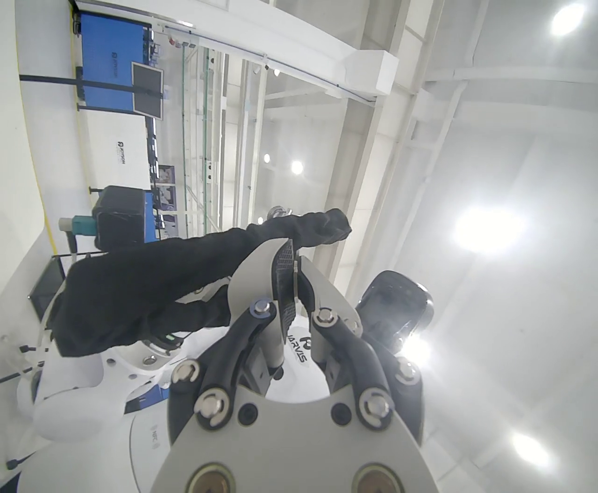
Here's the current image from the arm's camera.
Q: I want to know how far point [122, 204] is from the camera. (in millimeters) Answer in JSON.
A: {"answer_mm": 154}
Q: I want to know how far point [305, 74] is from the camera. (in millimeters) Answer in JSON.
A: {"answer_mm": 3790}
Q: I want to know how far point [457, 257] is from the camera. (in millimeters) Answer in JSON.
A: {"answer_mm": 3450}
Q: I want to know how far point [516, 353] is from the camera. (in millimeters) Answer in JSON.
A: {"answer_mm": 2805}
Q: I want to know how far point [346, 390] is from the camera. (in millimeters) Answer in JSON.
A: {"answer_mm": 64}
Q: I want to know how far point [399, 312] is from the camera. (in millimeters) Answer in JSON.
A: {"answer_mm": 532}
